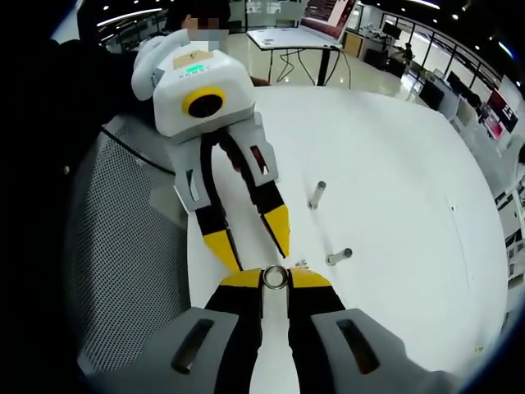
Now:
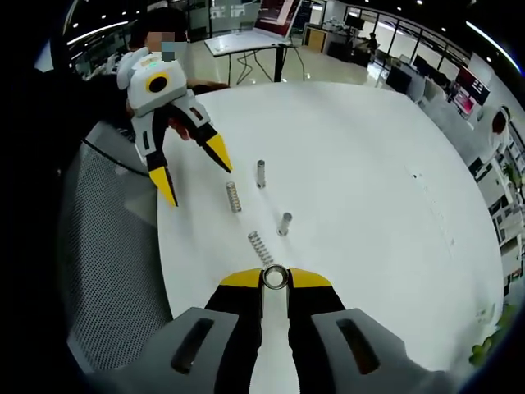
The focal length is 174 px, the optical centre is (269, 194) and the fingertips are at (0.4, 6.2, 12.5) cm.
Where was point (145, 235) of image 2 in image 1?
[171, 238]
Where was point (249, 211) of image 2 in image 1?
[298, 234]
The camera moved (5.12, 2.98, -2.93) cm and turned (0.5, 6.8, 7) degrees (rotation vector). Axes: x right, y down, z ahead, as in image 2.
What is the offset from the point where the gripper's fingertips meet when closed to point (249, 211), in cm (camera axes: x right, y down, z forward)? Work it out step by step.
Match in image 1: (298, 234)
Lens distortion: small
With the camera's turn undone = (298, 234) rotated by (-0.5, -6.8, -7) degrees = (282, 232)
Disparity in x = 282 - 249 = 33 px
Pixels from centre = 282 - 269 = 13 px
Depth = (focal length * move right - pixels from centre * move ahead) / disparity = (174 * 5.12 - 13 * (-2.93)) / 33 = (890.88 - (-38.09)) / 33 = 928.97 / 33 = 28.2 cm
Right of the camera = (x - centre x) * depth / focal length = (249 - 269) * 28.2 / 174 = -3.2 cm
Down from the camera = (y - centre y) * depth / focal length = (211 - 194) * 28.2 / 174 = 2.8 cm
Offset = (right, down, depth) - fingertips = (-3.2, 2.8, 28.2) - (0.4, 6.2, 12.5) = (-3.6, -3.4, 15.7) cm
Is that point where the fingertips would close? no
